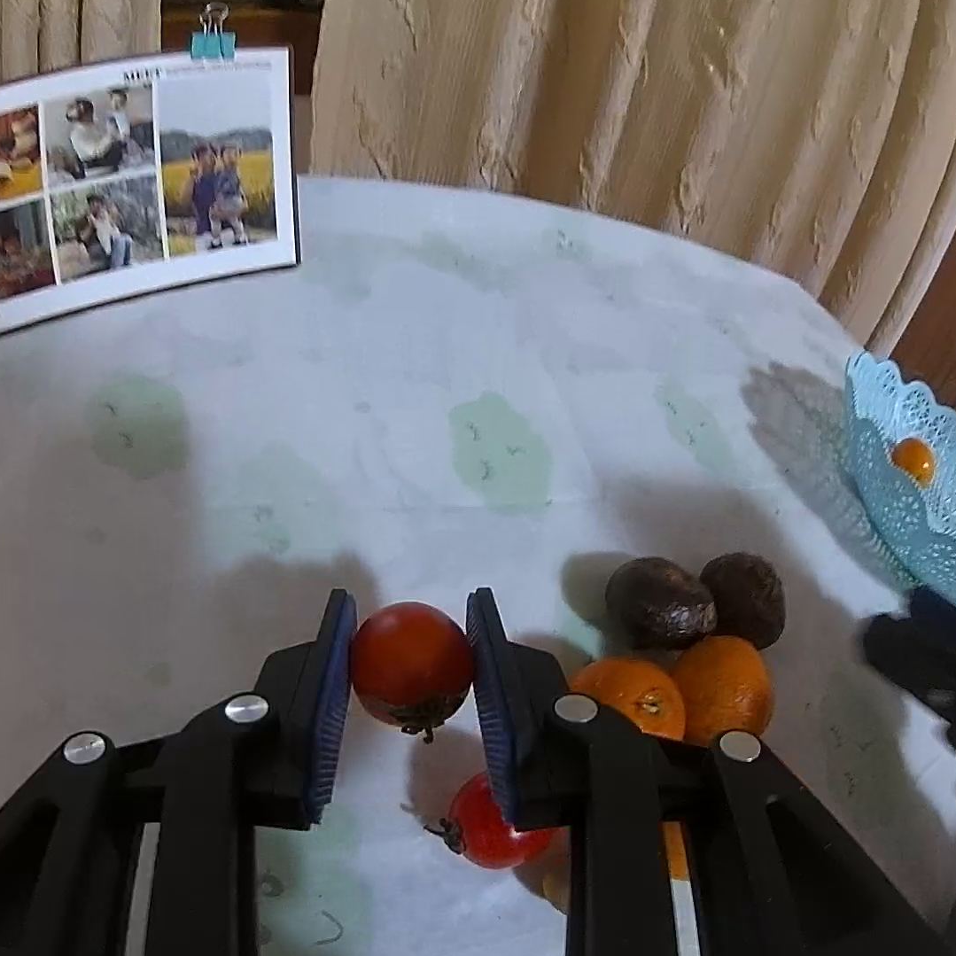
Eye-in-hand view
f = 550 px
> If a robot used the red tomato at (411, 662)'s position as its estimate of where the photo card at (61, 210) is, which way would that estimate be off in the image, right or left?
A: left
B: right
B
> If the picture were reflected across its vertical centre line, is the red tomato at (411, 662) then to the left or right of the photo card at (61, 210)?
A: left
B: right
A
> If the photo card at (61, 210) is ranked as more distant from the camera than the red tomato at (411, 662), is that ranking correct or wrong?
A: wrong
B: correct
B
